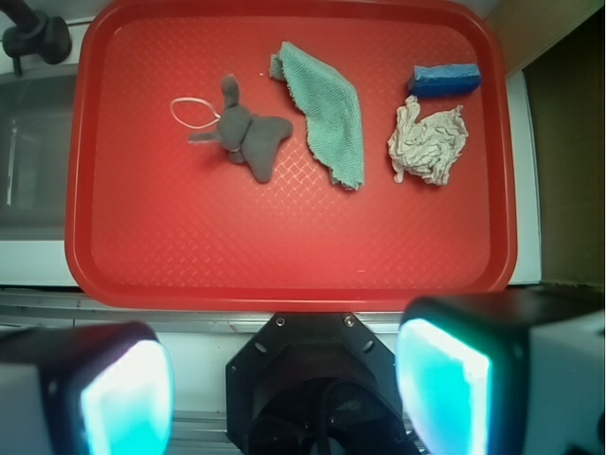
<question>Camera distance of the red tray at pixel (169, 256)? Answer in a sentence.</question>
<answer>The range from the camera to the red tray at pixel (169, 256) is 29.4 centimeters.</answer>
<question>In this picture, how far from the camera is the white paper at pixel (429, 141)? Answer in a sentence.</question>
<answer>The depth of the white paper at pixel (429, 141) is 28.4 centimeters.</answer>
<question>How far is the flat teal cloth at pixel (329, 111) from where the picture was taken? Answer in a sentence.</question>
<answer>The flat teal cloth at pixel (329, 111) appears at a camera distance of 28.1 centimeters.</answer>
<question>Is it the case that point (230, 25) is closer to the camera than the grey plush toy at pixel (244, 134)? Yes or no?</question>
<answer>no</answer>
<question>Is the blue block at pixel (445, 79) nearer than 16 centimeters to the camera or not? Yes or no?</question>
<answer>no</answer>
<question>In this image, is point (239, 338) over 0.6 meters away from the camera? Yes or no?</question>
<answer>no</answer>
